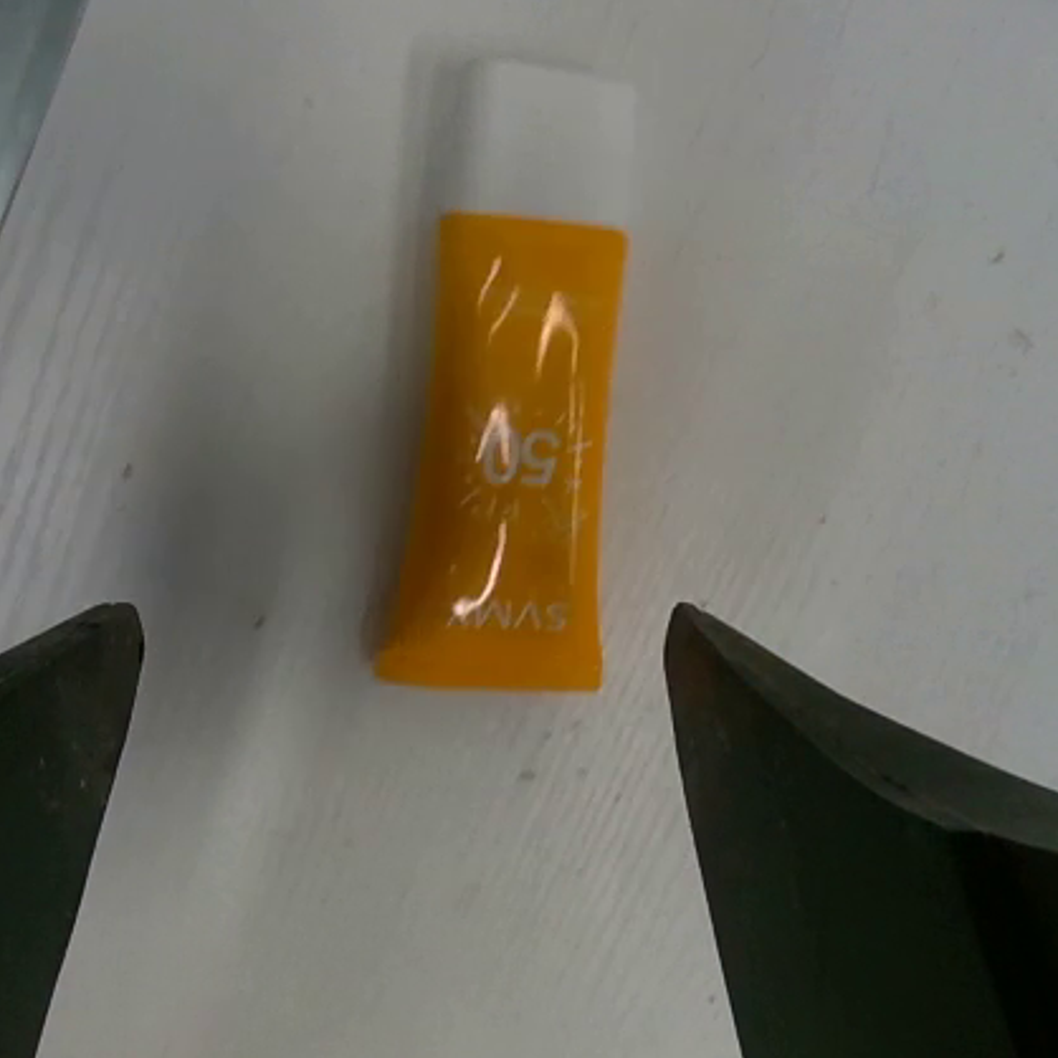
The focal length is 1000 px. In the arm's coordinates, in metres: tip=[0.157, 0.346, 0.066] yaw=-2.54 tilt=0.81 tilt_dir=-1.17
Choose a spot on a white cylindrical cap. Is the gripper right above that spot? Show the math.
White cylindrical cap: at (545, 135)
Where the gripper would land: (358, 577)
Error right in the image ≈ 0.031 m
Error up in the image ≈ 0.082 m
Image right, in the arm's axes = (cos(yaw), sin(yaw)) = (cos(-2.54), sin(-2.54)) = (-0.824, -0.566)
Image up, in the arm's axes = (-sin(yaw), cos(yaw)) = (0.566, -0.824)
Move = error right · image right + error up · image up = 0.031 · (-0.824, -0.566) + 0.082 · (0.566, -0.824) = (0.021, -0.085) m
Target = tip + move = (0.157, 0.346) + (0.021, -0.085) = (0.178, 0.261) m
Length of the move = √(0.021² + (-0.085)²) = 0.088 m
Lined up (within 0.02 m)? 0.088 ≥ 0.02, so no
